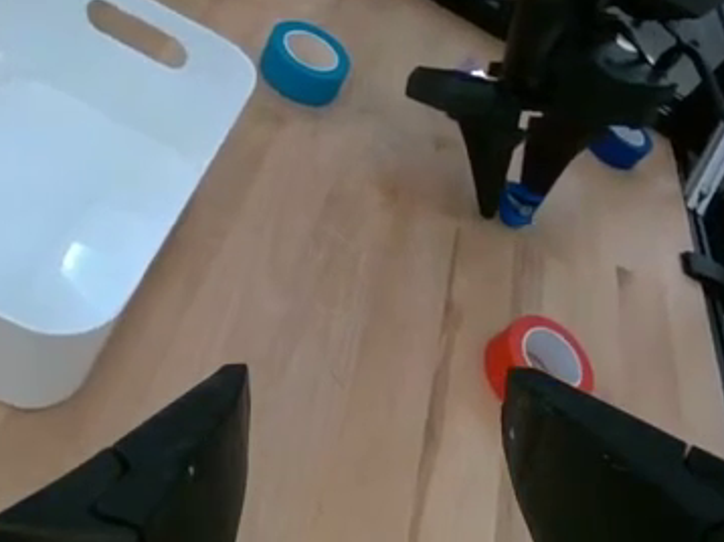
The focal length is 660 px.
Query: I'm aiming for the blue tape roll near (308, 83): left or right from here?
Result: left
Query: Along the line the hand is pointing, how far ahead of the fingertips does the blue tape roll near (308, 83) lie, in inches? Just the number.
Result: 15
